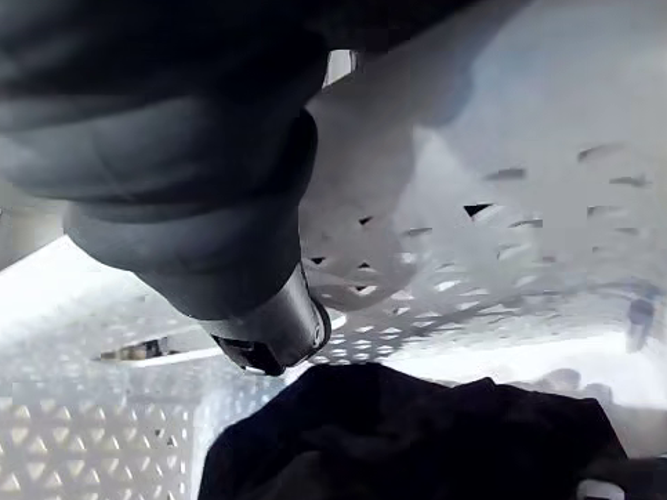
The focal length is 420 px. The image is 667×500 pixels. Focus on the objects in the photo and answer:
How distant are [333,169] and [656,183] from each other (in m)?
0.06

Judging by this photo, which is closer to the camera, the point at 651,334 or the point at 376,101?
the point at 376,101

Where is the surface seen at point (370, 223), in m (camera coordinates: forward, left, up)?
(0.096, -0.008, 0.006)

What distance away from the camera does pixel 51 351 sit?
15.2 cm

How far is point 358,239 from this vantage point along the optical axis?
4.01 inches

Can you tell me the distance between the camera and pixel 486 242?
0.10 metres

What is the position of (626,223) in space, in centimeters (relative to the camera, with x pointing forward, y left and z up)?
(9.5, -6.4, 0.6)

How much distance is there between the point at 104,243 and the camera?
0.06 m

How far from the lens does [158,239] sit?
62 mm

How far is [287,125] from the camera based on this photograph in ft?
0.20

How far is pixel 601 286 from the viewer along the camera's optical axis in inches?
5.11

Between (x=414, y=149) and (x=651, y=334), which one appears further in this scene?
(x=651, y=334)

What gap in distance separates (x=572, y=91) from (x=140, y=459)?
10.87 inches

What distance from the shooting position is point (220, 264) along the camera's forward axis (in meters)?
0.07

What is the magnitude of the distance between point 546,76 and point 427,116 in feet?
0.06

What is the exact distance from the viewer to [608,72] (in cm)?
6.1

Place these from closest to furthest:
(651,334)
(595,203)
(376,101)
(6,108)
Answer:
(6,108) → (376,101) → (595,203) → (651,334)

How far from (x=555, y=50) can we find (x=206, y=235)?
0.180 feet

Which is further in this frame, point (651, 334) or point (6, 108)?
point (651, 334)

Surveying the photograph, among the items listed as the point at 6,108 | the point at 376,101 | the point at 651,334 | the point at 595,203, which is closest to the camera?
the point at 6,108

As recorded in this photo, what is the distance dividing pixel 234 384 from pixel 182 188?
0.25 m

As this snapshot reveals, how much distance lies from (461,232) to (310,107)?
5.0cm

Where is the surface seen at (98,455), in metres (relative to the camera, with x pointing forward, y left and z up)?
(0.224, 0.132, -0.116)
